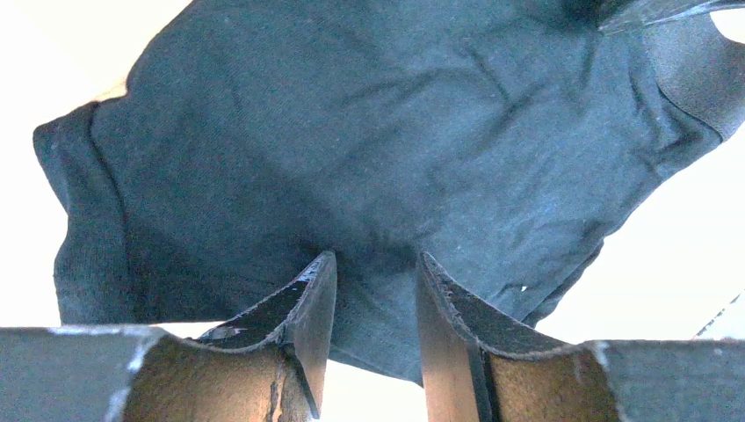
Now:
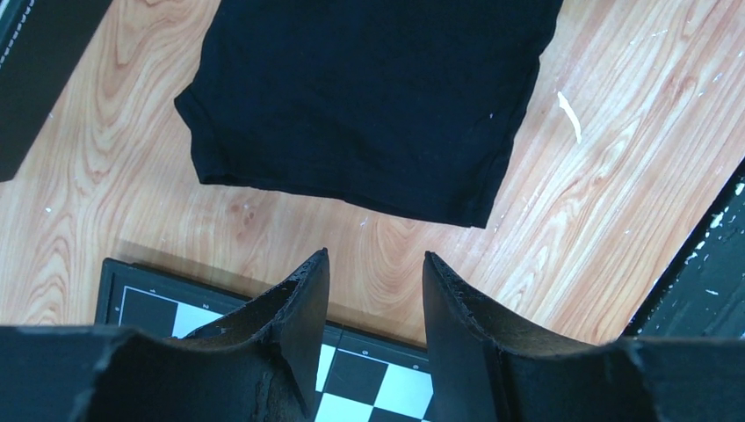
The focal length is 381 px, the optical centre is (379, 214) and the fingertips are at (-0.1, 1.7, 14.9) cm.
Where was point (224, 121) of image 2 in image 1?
[153, 214]
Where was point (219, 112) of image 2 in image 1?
[147, 195]
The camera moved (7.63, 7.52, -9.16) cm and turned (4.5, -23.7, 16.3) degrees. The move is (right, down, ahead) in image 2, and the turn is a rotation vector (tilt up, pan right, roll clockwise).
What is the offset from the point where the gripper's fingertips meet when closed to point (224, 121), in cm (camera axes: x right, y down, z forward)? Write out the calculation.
In image 1: (153, 214)
Lens distortion: small
With the camera's turn undone = (153, 214) rotated by (-4.5, 23.7, -16.3) degrees = (341, 277)
Shift in y = 277 - 121 = 156 px
Pixels from centre = 277 - 214 = 63 px
Depth = (focal length * move down - pixels from centre * move ahead) / shift = (381 * 7.52 - 63 * (-9.16)) / 156 = (2865.12 - (-577.08)) / 156 = 3442.2 / 156 = 22.1 cm
Right of the camera = (x - centre x) * depth / focal length = (224 - 379) * 22.1 / 381 = -9.0 cm
Down from the camera = (y - centre y) * depth / focal length = (121 - 214) * 22.1 / 381 = -5.4 cm
Offset = (right, down, depth) - fingertips = (-9.0, -5.4, 22.1) - (-0.1, 1.7, 14.9) = (-8.9, -7.1, 7.2) cm
Between the fingers? no
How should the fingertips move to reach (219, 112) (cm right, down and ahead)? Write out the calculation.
In image 1: (147, 195)
Lens distortion: small
With the camera's turn undone = (147, 195) rotated by (-4.5, 23.7, -16.3) degrees = (333, 262)
Shift in y = 262 - 112 = 150 px
Pixels from centre = 262 - 214 = 48 px
Depth = (focal length * move down - pixels from centre * move ahead) / shift = (381 * 7.52 - 48 * (-9.16)) / 150 = (2865.12 - (-439.68)) / 150 = 3304.8 / 150 = 22.0 cm
Right of the camera = (x - centre x) * depth / focal length = (219 - 379) * 22.0 / 381 = -9.2 cm
Down from the camera = (y - centre y) * depth / focal length = (112 - 214) * 22.0 / 381 = -5.9 cm
Offset = (right, down, depth) - fingertips = (-9.2, -5.9, 22.0) - (-0.1, 1.7, 14.9) = (-9.1, -7.6, 7.1) cm
Between the fingers? no
